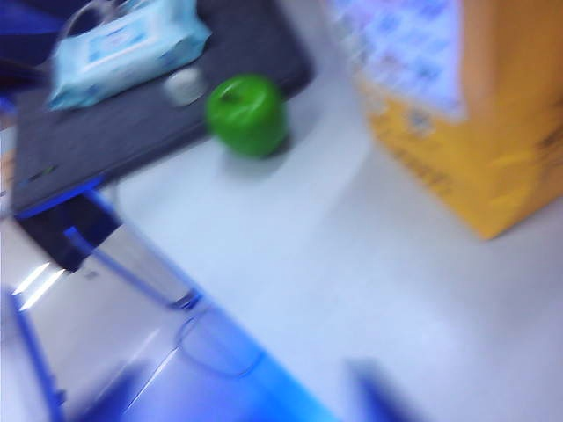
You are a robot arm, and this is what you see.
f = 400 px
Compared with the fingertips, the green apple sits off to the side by 3.7 centimeters left.
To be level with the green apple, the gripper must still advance 30.9 centimeters.
